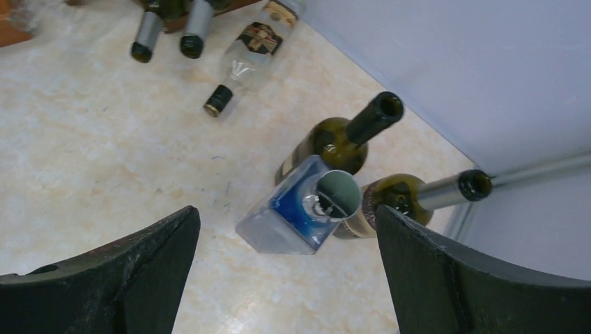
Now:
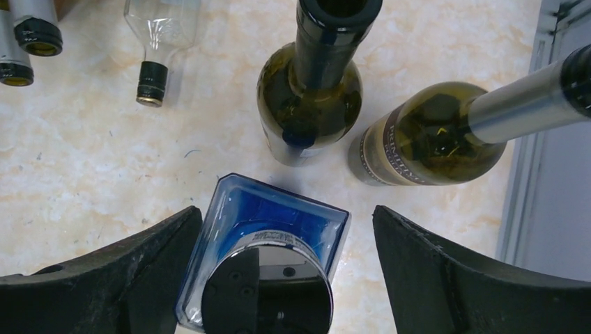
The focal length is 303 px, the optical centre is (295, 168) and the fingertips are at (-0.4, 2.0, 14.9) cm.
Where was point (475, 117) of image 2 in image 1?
[419, 193]
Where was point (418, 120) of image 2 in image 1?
[389, 189]
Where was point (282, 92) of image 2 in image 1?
[327, 138]
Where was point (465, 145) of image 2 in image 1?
[411, 208]
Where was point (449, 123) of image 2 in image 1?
[406, 194]
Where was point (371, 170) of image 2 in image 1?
[346, 221]
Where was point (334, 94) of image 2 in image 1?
[353, 152]
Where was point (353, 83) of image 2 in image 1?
[364, 153]
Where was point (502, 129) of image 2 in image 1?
[432, 200]
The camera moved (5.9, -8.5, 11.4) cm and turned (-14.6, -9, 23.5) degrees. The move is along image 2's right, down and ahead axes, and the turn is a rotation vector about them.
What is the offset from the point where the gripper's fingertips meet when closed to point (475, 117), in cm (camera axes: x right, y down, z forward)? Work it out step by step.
Same point in image 1: (419, 193)
Lens distortion: small
Without the rotation = (419, 193) rotated by (14.6, 9, -23.5) degrees = (466, 47)
Disparity in y = 47 − 117 = -70 px
Pixels from centre = 47 − 168 = -121 px
Depth = (focal length × move down − pixels from centre × move ahead) ÷ disparity = (303 × (-8.5) − (-121) × 11.4) ÷ (-70) = (-2575.5 − (-1379.4)) ÷ (-70) = -1196.1 ÷ (-70) = 17.1 cm
Right of the camera ≈ 10.3 cm
Down from the camera ≈ -3.0 cm
Offset = (right, down, depth) − fingertips = (10.3, -3.0, 17.1) − (-0.4, 2.0, 14.9) = (10.7, -5.0, 2.2) cm
Between the fingers? no
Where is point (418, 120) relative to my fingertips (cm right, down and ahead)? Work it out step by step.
Same point in image 1: (389, 189)
Lens distortion: small
Without the rotation = (389, 189) rotated by (14.6, 9, -23.5) degrees = (431, 58)
Disparity in y = 58 − 120 = -62 px
Pixels from centre = 58 − 168 = -110 px
Depth = (focal length × move down − pixels from centre × move ahead) ÷ disparity = (303 × (-8.5) − (-110) × 11.4) ÷ (-62) = (-2575.5 − (-1254)) ÷ (-62) = -1321.5 ÷ (-62) = 21.3 cm
Right of the camera = (x − centre x) × depth ÷ focal length = (418 − 295) × 21.3 ÷ 303 = 8.6 cm
Down from the camera = (y − centre y) × depth ÷ focal length = (120 − 168) × 21.3 ÷ 303 = -3.4 cm
Offset = (right, down, depth) − fingertips = (8.6, -3.4, 21.3) − (-0.4, 2.0, 14.9) = (9.0, -5.4, 6.4) cm
Between the fingers? no
